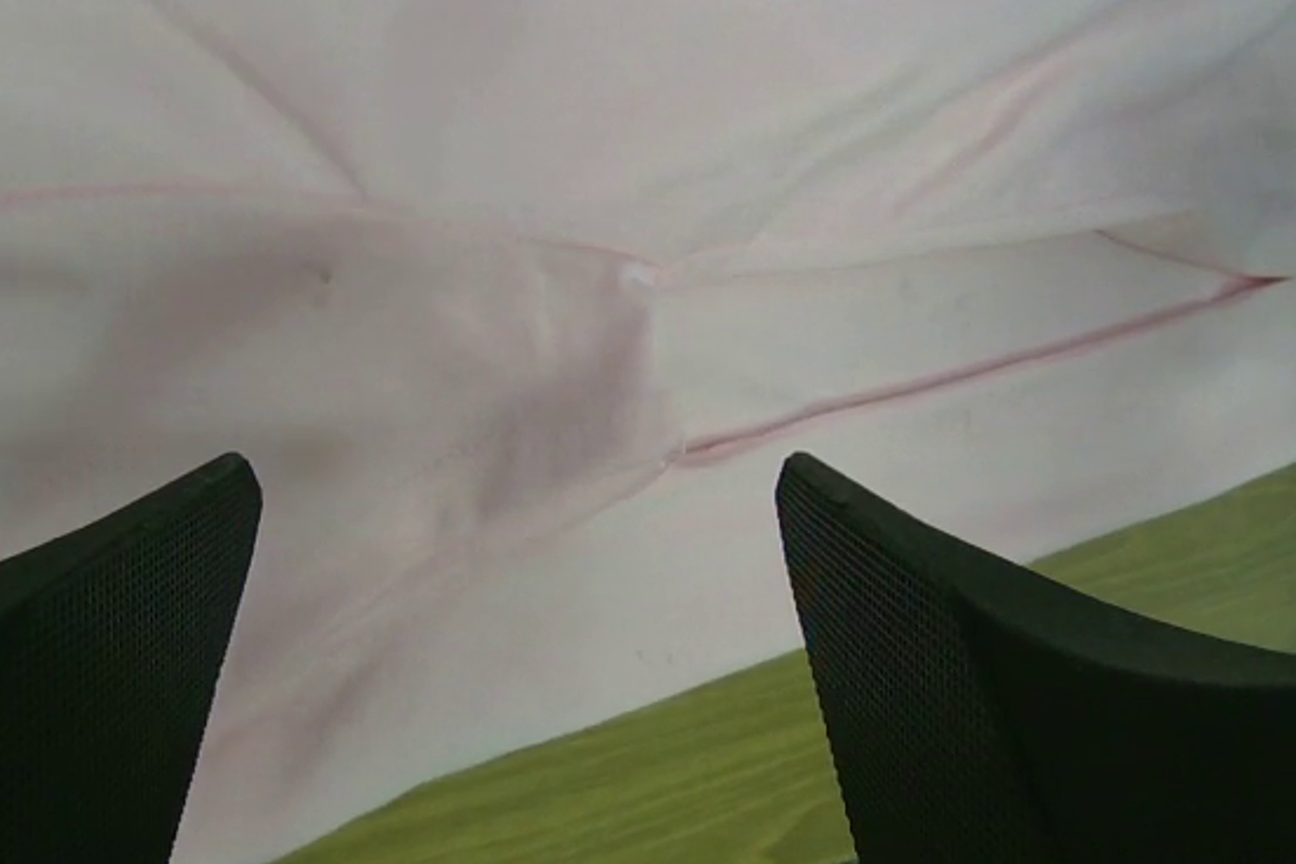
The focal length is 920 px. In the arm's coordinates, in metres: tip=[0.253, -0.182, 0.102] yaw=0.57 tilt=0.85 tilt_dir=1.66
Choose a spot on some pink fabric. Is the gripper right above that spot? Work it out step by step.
Pink fabric: at (515, 174)
Going straight down, the gripper lands at: (356, 392)
Error right in the image ≈ 0.043 m
Error up in the image ≈ 0.053 m
Image right, in the arm's axes = (cos(yaw), sin(yaw)) = (cos(0.57), sin(0.57)) = (0.842, 0.540)
Image up, in the arm's axes = (-sin(yaw), cos(yaw)) = (-0.540, 0.842)
Move = error right × image right + error up × image up = 0.043 × (0.842, 0.540) + 0.053 × (-0.540, 0.842) = (0.008, 0.068) m
New position = tip + move = (0.253, -0.182) + (0.008, 0.068) = (0.261, -0.114) m
Length of the move = √(0.008² + 0.068²) = 0.068 m
Lined up (within 0.02 m)? 0.068 ≥ 0.02, so no
